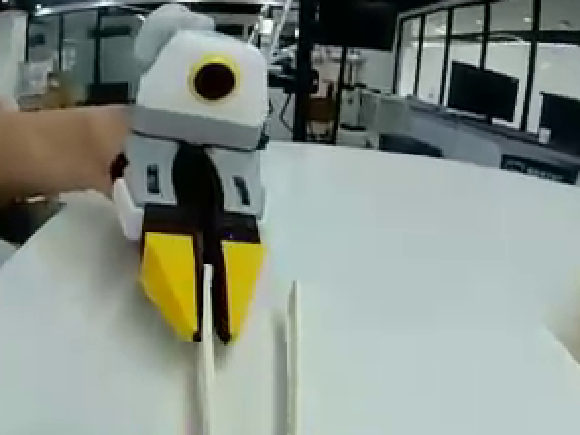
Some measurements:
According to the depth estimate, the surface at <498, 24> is 13.7 feet from the camera.
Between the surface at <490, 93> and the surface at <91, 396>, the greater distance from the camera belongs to the surface at <490, 93>.
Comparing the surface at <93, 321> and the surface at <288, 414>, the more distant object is the surface at <93, 321>.
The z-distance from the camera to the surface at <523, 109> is 12.8 feet.
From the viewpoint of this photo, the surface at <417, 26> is 18.0 feet away.
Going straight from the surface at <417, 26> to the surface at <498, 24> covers 5.0 feet.
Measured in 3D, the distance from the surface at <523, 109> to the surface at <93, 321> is 15.6 feet.
